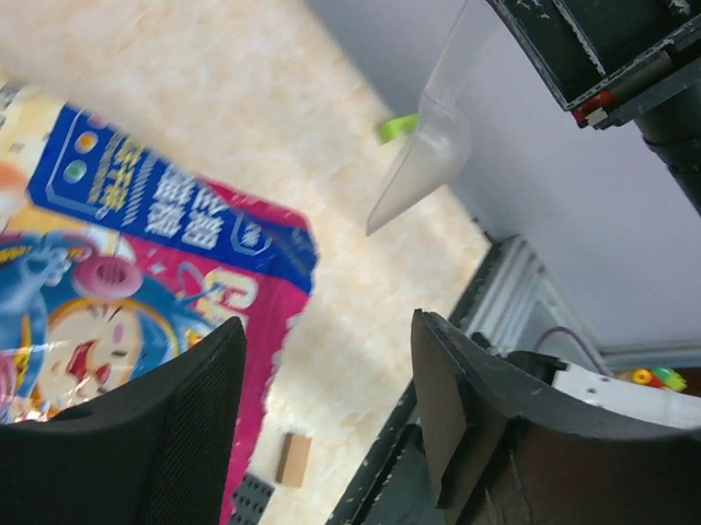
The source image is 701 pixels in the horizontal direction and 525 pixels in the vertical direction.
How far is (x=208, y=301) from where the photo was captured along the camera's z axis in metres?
0.294

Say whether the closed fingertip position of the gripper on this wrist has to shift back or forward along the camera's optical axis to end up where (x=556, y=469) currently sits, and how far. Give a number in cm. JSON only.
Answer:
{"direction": "back", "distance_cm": 9.0}

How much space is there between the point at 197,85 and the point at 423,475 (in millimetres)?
538

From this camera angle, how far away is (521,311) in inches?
30.44

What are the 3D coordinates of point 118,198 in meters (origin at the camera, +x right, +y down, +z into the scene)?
(-0.144, -0.040, 0.287)

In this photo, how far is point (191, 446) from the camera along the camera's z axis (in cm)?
8.9

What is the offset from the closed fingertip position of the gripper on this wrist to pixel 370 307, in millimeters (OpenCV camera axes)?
(30, 38, 456)

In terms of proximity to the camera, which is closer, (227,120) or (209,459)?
(209,459)

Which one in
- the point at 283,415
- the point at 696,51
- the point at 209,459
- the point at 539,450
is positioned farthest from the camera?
the point at 283,415

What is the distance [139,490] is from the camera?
66 mm

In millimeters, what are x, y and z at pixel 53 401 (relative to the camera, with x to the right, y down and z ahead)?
(-163, 76, 251)

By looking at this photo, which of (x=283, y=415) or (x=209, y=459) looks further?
(x=283, y=415)

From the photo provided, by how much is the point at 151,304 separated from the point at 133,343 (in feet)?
0.083

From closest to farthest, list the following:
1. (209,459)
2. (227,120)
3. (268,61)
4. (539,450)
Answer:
(539,450) → (209,459) → (227,120) → (268,61)

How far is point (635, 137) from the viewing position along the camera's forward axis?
2.065 ft

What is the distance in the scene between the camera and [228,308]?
29.8 cm

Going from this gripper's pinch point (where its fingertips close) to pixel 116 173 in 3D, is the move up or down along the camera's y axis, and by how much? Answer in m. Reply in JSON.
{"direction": "up", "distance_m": 0.075}

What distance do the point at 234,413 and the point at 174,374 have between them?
1.62 inches

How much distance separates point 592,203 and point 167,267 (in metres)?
0.652

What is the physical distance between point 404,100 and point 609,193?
332mm

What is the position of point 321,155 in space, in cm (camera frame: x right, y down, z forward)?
(-3.8, -13.9, 61.5)

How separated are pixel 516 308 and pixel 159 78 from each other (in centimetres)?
60.7

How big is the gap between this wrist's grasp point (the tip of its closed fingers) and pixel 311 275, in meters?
0.167

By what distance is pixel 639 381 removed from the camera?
0.839 metres

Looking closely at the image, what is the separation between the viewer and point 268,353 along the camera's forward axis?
287mm

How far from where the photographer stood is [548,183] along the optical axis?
2.419 ft

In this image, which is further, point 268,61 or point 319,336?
point 268,61
